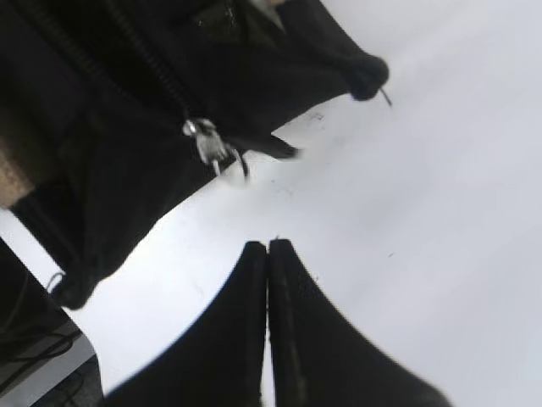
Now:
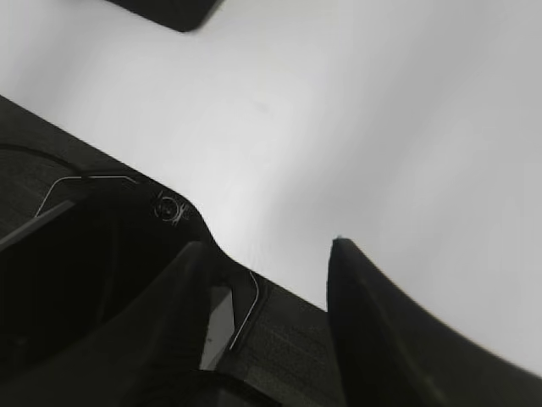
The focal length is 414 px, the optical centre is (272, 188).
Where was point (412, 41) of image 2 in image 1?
[345, 296]
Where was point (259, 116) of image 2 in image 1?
[187, 298]
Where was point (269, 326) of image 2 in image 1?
hidden
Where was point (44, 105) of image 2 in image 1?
out of view
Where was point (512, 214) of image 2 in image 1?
out of view
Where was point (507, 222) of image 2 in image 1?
out of view
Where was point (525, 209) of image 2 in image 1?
out of view
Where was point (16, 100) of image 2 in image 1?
out of view
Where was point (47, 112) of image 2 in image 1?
out of view
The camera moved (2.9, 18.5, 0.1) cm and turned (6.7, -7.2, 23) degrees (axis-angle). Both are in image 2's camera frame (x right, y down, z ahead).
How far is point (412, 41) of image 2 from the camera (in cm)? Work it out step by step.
In image 1: (345, 296)
Lens distortion: small
With the camera's turn undone = (345, 296) rotated by (-6.7, 7.2, -23) degrees = (452, 302)
Parallax in y = 302 - 41 = 261 px
Pixels from centre = 302 - 188 = 114 px
Depth = (focal length * move down - pixels from centre * move ahead) / parallax = (414 * 18.5 - 114 * 0.1) / 261 = (7659 - 11.4) / 261 = 7647.6 / 261 = 29.3 cm
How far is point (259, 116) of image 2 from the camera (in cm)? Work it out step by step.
In image 1: (187, 298)
Lens distortion: small
With the camera's turn undone = (187, 298) rotated by (-6.7, 7.2, -23) degrees = (297, 364)
Parallax in y = 364 - 116 = 248 px
Pixels from centre = 364 - 188 = 176 px
Depth = (focal length * move down - pixels from centre * move ahead) / parallax = (414 * 18.5 - 176 * 0.1) / 248 = (7659 - 17.6) / 248 = 7641.4 / 248 = 30.8 cm
